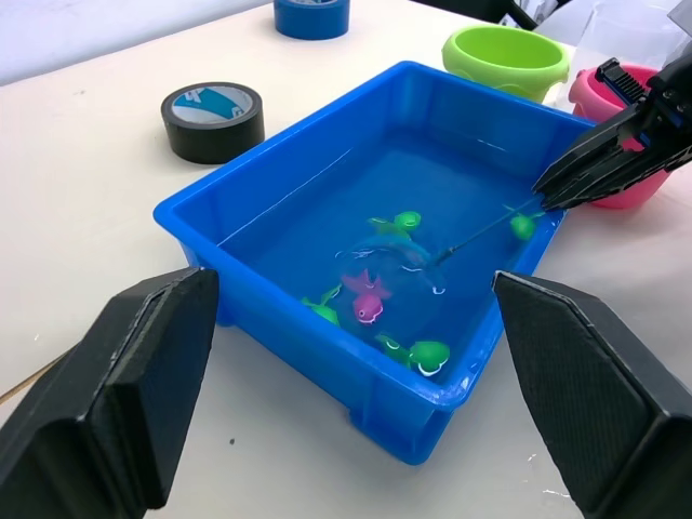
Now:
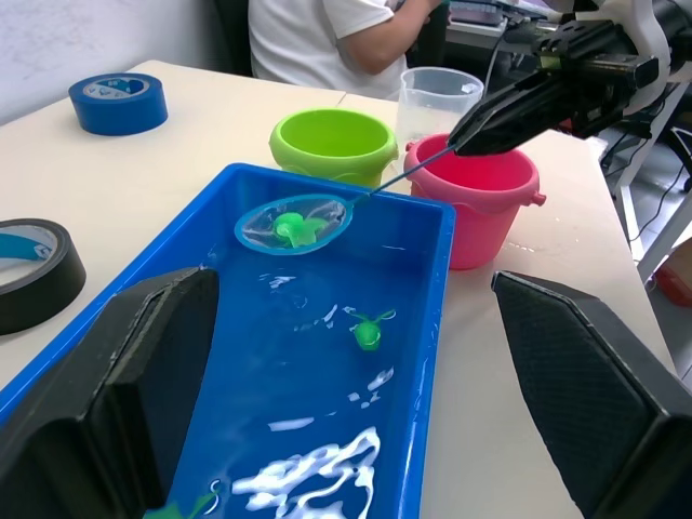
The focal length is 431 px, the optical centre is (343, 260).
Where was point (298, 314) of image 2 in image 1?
[434, 200]
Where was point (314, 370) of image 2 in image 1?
[437, 243]
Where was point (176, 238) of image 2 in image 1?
[347, 108]
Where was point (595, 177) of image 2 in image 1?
out of view
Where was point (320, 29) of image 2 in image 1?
out of view
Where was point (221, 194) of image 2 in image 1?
[389, 83]
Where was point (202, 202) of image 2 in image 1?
[373, 85]
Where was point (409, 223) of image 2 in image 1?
[561, 139]
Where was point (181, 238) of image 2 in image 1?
[350, 109]
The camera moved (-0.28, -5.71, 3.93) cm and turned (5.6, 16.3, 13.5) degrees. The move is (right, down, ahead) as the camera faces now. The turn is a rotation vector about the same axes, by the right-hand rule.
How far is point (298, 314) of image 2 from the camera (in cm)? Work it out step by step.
Match in image 1: (434, 200)
Lens distortion: small
Without the rotation = (434, 200) rotated by (-5.6, -16.3, -13.5) degrees = (300, 238)
Parallax in y = 238 - 314 = -76 px
Pixels from centre = 238 - 260 = -22 px
Depth = (focal length * move down - pixels from centre * move ahead) / parallax = (431 * (-5.71) - (-22) * 3.93) / (-76) = (-2461.01 - (-86.46)) / (-76) = -2374.55 / (-76) = 31.2 cm
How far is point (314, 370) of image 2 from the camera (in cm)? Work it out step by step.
Match in image 1: (437, 243)
Lens distortion: small
Without the rotation = (437, 243) rotated by (-5.6, -16.3, -13.5) degrees = (312, 278)
Parallax in y = 278 - 370 = -92 px
Pixels from centre = 278 - 260 = 18 px
Depth = (focal length * move down - pixels from centre * move ahead) / parallax = (431 * (-5.71) - 18 * 3.93) / (-92) = (-2461.01 - 70.74) / (-92) = -2531.75 / (-92) = 27.5 cm
